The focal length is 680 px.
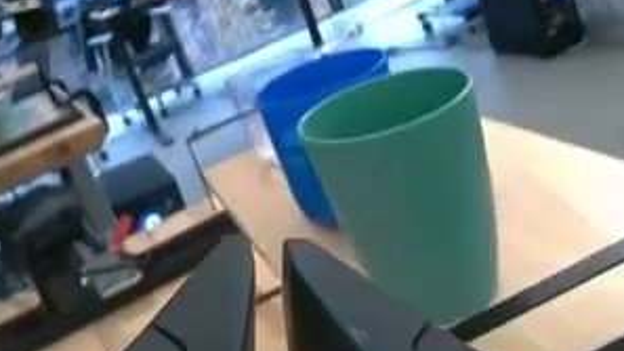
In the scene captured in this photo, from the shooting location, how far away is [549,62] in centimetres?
360.2

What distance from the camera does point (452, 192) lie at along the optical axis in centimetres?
28.8

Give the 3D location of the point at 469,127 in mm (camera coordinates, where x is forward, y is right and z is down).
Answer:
(287, 62, -20)

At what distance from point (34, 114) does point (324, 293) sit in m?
2.101

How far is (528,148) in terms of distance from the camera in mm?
459

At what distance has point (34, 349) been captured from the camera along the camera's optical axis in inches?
28.27

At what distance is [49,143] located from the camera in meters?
1.676

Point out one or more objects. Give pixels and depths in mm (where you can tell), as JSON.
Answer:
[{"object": "blue mug", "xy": [290, 139]}, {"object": "green cup", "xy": [398, 194], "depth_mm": 285}]

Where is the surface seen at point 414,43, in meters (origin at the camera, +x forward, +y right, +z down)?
(4.592, 0.660, -0.873)

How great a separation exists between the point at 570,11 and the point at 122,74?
8.320ft

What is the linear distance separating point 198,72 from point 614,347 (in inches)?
163.75

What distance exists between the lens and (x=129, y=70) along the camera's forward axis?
4.148 m

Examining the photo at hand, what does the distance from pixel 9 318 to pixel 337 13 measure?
3.940 metres

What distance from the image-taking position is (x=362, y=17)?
14.851ft

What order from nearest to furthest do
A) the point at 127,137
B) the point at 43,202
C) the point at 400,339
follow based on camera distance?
the point at 400,339
the point at 43,202
the point at 127,137

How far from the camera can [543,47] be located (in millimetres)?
3606

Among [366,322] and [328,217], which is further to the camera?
[328,217]

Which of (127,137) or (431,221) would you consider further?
(127,137)
